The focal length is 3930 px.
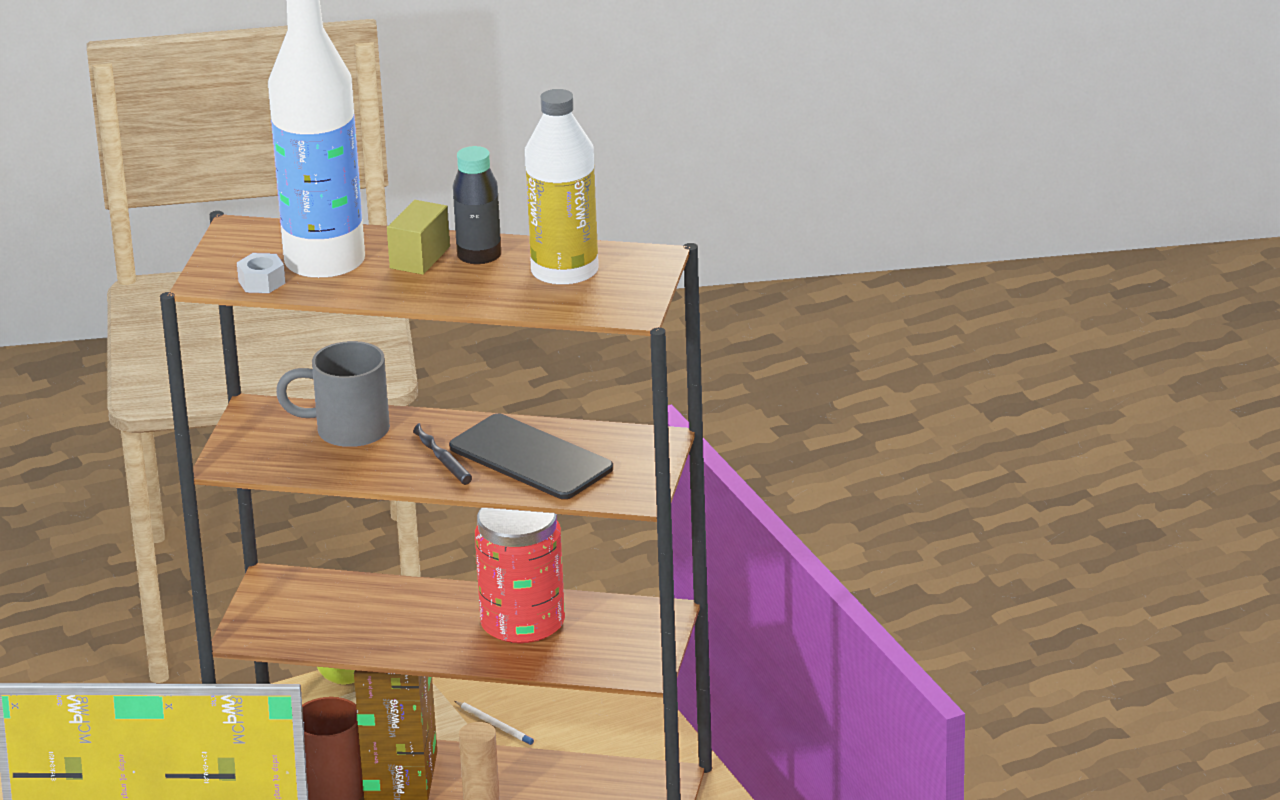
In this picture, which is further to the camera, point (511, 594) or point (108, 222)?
point (108, 222)

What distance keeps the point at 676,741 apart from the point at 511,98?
112.60 inches

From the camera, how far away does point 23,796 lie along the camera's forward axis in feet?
12.743

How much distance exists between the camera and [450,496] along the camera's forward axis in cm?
371.0

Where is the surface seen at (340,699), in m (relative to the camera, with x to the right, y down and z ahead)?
(-0.303, 0.303, 3.974)

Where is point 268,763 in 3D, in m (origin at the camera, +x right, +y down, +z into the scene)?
(-0.364, 0.356, 3.855)

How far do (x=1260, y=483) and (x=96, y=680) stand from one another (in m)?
1.829

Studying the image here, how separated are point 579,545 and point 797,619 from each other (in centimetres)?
206.6

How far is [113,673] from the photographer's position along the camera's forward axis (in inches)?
228.62

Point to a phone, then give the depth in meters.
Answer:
(531, 456), 3.751 meters

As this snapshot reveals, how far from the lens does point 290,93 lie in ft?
11.730

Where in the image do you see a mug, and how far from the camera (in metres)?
(332, 749), 3.928 metres

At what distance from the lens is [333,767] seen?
3.939 meters

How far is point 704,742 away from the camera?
3.986 metres

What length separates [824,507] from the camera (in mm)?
6133

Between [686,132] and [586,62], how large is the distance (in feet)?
0.715

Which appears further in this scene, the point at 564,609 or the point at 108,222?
the point at 108,222

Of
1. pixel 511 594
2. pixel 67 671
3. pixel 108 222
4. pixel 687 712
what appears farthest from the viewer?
pixel 108 222

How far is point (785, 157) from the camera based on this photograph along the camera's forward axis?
6.637 m
